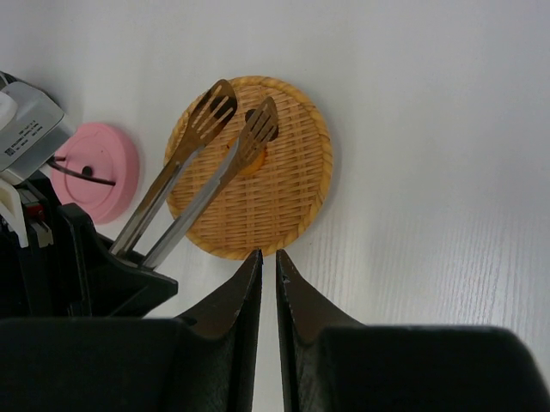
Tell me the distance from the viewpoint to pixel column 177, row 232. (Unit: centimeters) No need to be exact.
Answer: roughly 25 centimeters
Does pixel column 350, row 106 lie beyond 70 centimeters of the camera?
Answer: no
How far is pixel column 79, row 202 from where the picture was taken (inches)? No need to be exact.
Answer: roughly 16 inches
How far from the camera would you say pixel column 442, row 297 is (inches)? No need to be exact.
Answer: roughly 11 inches
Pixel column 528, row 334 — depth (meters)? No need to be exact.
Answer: roughly 0.25 meters
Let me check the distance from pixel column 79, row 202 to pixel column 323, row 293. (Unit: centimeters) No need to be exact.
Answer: roughly 30 centimeters
